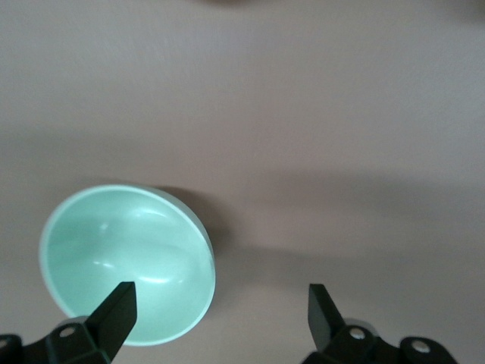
The Euclidean distance from the gripper fingertips to the green bowl at (127,264) is 0.15 meters.
